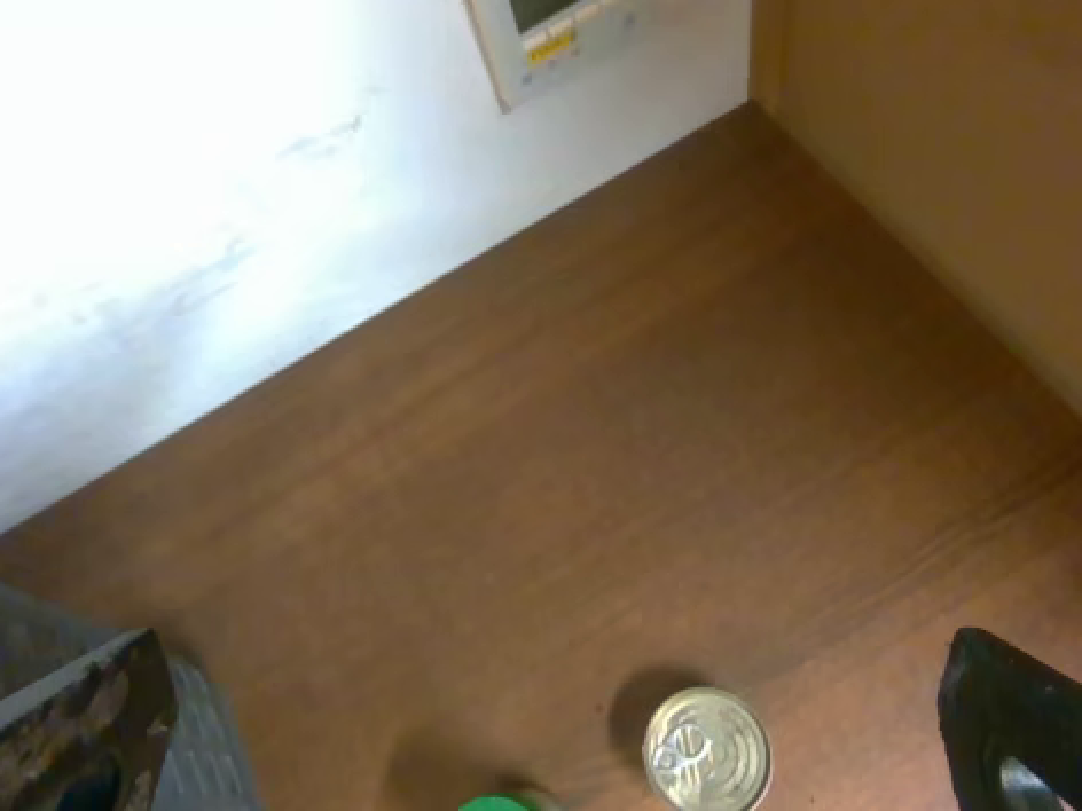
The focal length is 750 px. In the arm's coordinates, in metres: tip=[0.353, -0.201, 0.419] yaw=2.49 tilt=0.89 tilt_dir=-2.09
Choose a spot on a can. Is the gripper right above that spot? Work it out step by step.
Can: at (709, 750)
Spot straight below the gripper: (670, 738)
Error right in the image ≈ 0.023 m
Error up in the image ≈ -0.006 m
Image right, in the arm's axes = (cos(yaw), sin(yaw)) = (cos(2.49), sin(2.49)) = (-0.795, 0.606)
Image up, in the arm's axes = (-sin(yaw), cos(yaw)) = (-0.606, -0.795)
Move = error right * image right + error up * image up = 0.023 * (-0.795, 0.606) + (-0.006) * (-0.606, -0.795) = (-0.015, 0.019) m
Target = tip + move = (0.353, -0.201) + (-0.015, 0.019) = (0.338, -0.182) m
Length of the move = sqrt((-0.015)^2 + 0.019^2) = 0.024 m
Lined up (within 0.02 m)? 0.024 >= 0.02, so no
